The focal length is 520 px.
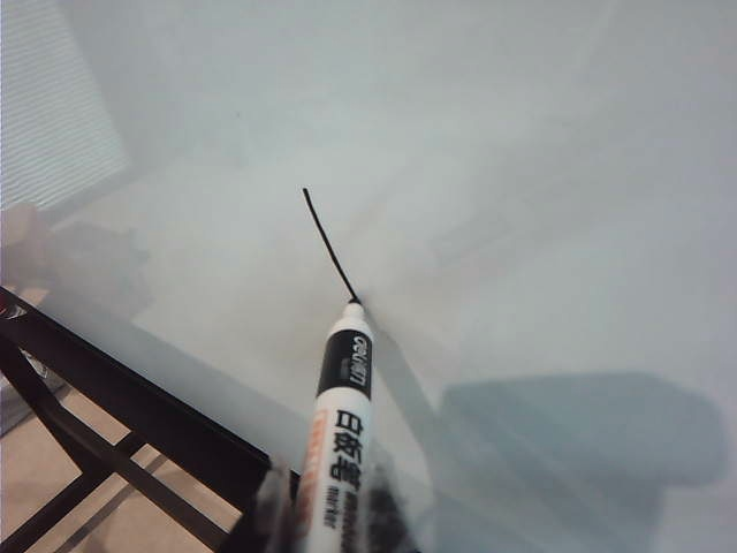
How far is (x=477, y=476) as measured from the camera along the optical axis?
0.682ft

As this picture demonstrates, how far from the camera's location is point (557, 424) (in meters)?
0.161

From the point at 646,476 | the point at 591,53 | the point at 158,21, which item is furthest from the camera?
the point at 158,21

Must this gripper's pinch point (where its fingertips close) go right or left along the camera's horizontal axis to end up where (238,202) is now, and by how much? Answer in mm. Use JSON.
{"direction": "left", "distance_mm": 44}

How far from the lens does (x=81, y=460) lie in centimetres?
110.6

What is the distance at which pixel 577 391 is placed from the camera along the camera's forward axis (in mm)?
148

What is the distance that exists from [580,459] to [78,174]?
0.921ft

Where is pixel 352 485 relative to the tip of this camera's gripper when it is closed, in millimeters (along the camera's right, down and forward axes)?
(4, 6, 11)

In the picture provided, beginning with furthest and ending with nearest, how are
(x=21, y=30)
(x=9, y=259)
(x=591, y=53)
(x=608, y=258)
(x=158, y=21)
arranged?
(x=9, y=259)
(x=21, y=30)
(x=158, y=21)
(x=608, y=258)
(x=591, y=53)

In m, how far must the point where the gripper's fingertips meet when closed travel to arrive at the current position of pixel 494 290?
0.073

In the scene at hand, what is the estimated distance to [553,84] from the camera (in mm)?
105

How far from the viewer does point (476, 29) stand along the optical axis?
108mm

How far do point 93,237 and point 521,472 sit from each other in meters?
0.288

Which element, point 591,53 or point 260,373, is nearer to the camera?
point 591,53

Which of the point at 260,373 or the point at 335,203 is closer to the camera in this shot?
the point at 335,203

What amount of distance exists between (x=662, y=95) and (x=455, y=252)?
0.066 meters

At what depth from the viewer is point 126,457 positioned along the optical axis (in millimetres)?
903

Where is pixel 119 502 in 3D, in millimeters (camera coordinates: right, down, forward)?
(-530, 472, 1089)

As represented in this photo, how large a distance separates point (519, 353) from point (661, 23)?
9.2 cm

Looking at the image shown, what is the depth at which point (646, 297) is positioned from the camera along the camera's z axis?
0.119 m

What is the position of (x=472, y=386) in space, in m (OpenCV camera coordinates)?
(0.033, 0.038, 0.176)

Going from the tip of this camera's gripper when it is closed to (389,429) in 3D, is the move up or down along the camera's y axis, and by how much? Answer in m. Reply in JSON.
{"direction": "down", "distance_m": 0.031}

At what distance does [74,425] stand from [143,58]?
1038mm

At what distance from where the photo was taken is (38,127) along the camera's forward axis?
0.284 meters

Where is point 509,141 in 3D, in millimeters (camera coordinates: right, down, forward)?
(30, -30, 118)

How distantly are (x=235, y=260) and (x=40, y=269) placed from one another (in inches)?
13.60

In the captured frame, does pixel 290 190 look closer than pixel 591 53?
No
